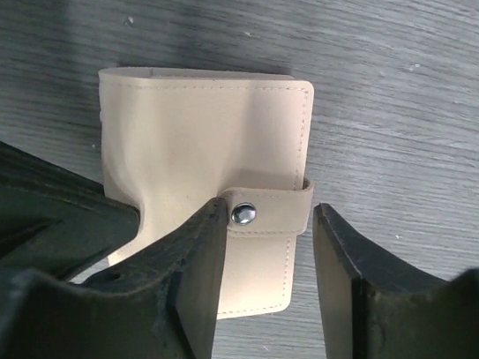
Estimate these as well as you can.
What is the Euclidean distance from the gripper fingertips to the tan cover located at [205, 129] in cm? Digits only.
4.0
